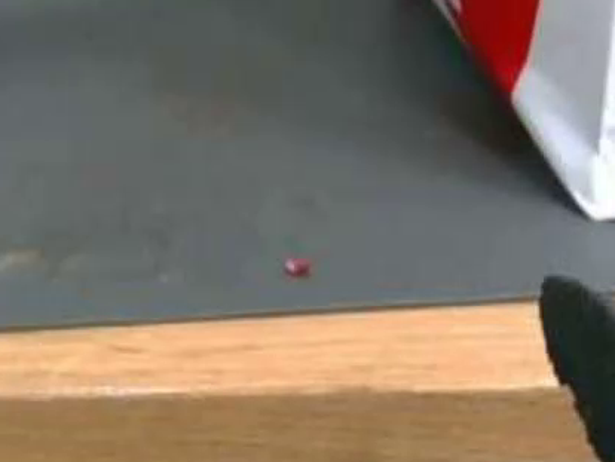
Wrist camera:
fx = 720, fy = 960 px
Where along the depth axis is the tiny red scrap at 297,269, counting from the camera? 246 mm
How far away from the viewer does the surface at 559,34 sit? 259 mm
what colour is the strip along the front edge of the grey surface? it's a light wood brown.
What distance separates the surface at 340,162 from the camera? 301 mm
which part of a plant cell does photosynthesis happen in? the chloroplasts
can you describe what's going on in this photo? it's a close, slightly blurry view of a flat grey surface with a light wooden edge along the front. a tiny object sits near that edge, and part of a red and white package or box shows at the top right. a dark gripper tip pokes in at the lower right.
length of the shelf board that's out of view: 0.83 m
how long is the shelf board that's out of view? 0.83 m
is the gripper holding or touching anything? nothing that i can see
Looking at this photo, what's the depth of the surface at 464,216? 271 mm
